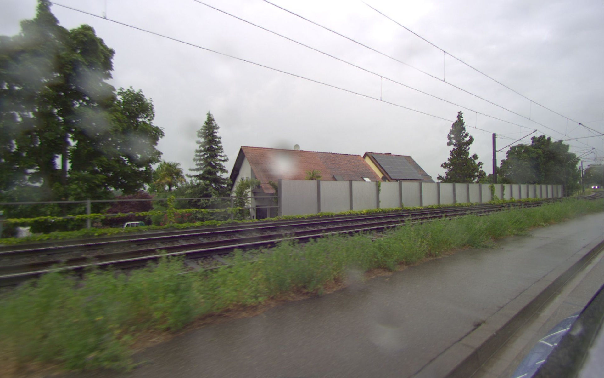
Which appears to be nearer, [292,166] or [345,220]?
[345,220]

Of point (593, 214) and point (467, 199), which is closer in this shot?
point (593, 214)

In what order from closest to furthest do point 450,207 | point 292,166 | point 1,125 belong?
point 1,125 < point 450,207 < point 292,166

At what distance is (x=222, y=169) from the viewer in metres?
25.0

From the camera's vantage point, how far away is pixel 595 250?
23.0ft

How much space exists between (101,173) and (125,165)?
275 cm

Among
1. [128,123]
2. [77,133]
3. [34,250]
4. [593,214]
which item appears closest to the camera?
[34,250]

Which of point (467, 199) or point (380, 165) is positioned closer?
point (467, 199)

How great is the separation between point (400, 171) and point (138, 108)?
40.2m

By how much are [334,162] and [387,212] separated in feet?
70.5

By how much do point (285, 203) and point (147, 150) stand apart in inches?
255

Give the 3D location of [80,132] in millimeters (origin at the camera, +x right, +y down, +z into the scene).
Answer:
(-7500, -1754, 10783)

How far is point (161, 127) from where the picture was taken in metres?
13.3

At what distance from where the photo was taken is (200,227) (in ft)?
38.8

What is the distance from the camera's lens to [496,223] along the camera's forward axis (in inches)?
334

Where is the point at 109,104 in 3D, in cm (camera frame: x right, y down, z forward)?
(-750, -309, 1244)

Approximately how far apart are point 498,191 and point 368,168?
50.7 ft

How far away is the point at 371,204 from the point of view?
62.3 feet

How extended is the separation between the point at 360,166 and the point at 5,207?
119ft

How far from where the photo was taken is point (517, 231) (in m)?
9.25

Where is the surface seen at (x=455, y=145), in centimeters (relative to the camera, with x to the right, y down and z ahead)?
(2395, -578, 4746)

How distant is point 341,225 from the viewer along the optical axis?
13.5 meters

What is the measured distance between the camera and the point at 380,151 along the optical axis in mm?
49389
